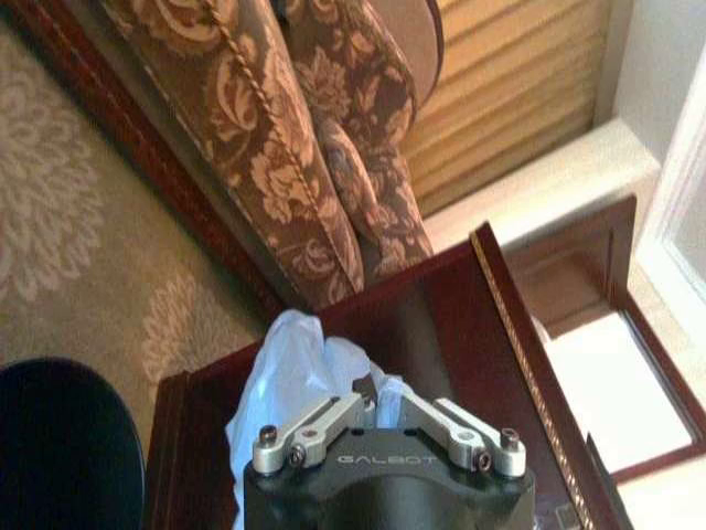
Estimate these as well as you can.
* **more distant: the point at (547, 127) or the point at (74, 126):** the point at (547, 127)
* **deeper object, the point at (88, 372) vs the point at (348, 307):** the point at (348, 307)
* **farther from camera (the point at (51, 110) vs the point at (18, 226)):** the point at (51, 110)
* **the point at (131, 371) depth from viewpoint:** 79.0 centimeters
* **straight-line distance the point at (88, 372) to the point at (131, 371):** 41.1 centimeters
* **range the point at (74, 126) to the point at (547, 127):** 325.0 centimeters
